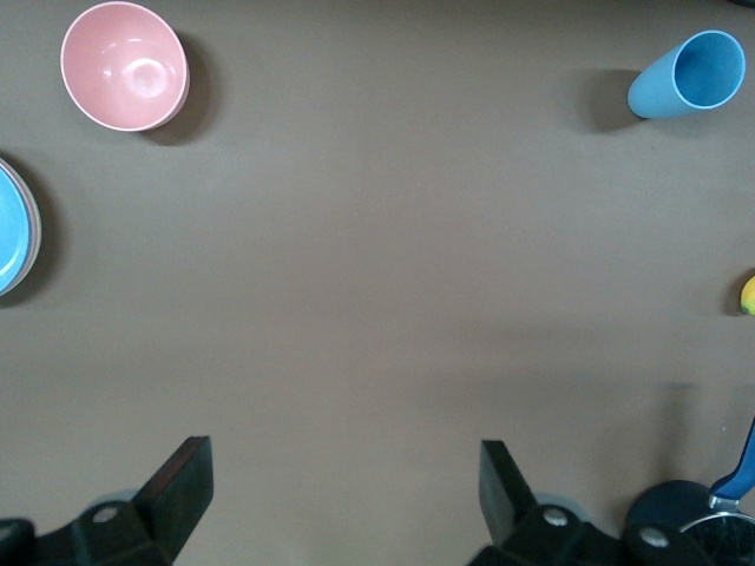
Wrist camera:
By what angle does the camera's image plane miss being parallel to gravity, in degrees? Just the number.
81
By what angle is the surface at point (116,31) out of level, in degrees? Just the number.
45
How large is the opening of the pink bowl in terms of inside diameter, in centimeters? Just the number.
12.7
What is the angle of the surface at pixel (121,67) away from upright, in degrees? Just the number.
68
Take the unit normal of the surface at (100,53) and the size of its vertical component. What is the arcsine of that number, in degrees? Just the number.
45
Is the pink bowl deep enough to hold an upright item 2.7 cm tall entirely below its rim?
yep
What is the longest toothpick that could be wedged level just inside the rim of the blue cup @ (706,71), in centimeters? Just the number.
7.2
